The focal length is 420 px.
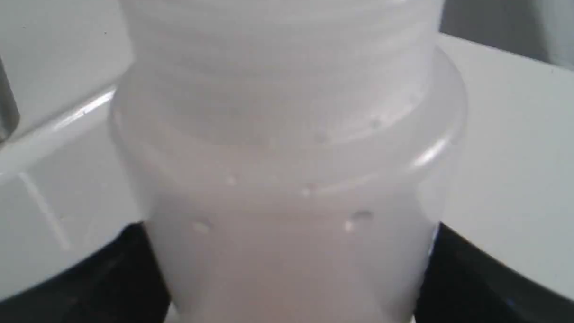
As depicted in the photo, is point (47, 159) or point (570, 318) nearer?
point (570, 318)

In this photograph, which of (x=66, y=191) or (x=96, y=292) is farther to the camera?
(x=66, y=191)

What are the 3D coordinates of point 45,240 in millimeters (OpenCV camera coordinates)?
(-141, 46, 251)

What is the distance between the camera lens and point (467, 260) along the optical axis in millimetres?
89

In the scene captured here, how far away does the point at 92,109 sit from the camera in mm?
326

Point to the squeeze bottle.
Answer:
(287, 207)

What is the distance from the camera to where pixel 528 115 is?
391mm

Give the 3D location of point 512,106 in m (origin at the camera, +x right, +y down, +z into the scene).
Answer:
(0.211, -0.051, 0.397)

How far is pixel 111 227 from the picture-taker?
261 mm

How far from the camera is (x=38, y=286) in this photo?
77 mm

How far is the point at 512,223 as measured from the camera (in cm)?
29.3

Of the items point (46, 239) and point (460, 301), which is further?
point (46, 239)

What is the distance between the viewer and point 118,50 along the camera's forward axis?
39.2 cm

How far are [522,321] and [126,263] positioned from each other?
0.240 feet

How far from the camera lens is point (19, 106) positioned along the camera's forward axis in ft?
1.065

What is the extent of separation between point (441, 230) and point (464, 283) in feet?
0.067

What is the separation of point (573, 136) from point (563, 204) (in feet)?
0.318

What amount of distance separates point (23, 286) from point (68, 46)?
0.790ft
